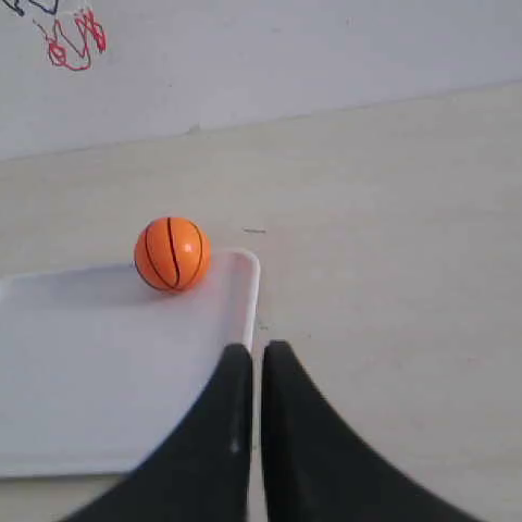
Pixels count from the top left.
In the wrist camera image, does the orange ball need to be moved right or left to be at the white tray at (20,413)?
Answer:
left
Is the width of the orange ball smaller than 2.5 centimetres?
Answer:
no
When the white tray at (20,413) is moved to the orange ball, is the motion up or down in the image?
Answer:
up
